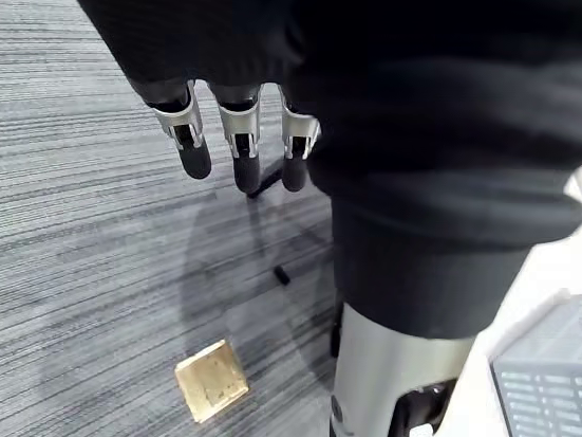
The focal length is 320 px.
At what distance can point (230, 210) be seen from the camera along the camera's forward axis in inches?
25.65

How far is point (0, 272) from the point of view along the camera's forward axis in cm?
47.7

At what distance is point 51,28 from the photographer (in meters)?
0.571

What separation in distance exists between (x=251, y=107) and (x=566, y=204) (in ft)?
0.438

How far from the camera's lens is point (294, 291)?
0.679 m

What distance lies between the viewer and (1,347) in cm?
45.8

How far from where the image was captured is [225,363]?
0.581 metres

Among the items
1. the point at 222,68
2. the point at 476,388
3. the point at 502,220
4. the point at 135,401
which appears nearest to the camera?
the point at 502,220

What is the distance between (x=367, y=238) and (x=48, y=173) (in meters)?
0.616

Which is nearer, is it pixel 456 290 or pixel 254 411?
pixel 456 290

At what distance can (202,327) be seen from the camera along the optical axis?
57.9 cm

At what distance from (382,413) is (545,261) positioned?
549mm

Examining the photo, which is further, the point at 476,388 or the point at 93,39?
the point at 93,39

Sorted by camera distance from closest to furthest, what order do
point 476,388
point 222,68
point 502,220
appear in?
point 502,220
point 222,68
point 476,388

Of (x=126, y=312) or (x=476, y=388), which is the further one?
(x=126, y=312)

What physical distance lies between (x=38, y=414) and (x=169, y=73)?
0.576 meters

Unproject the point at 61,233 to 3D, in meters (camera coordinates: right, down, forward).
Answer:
(-0.354, 0.024, 0.518)

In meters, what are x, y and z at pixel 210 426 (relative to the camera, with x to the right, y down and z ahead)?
(-0.137, 0.357, 0.547)

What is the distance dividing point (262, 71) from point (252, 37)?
1.2cm

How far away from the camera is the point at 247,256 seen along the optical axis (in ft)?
2.125

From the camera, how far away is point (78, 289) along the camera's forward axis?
20.14 inches

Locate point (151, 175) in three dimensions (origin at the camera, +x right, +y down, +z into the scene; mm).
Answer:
(-250, -77, 597)

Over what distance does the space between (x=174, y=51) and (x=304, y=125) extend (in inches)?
2.79
